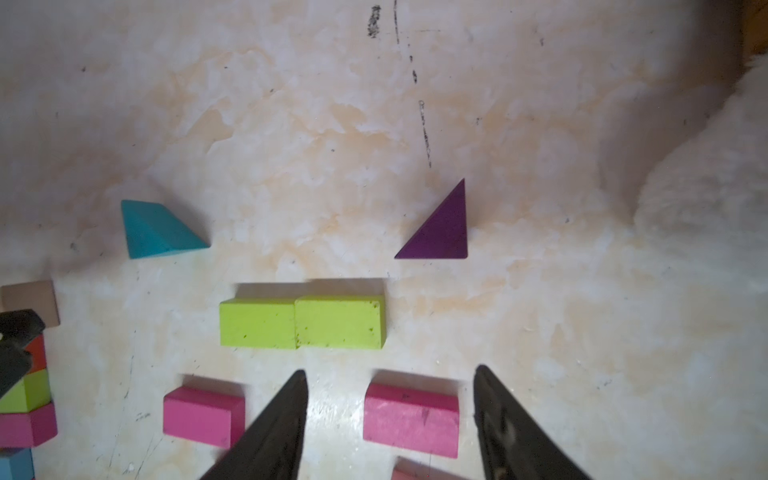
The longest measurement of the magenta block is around 5.9 centimetres.
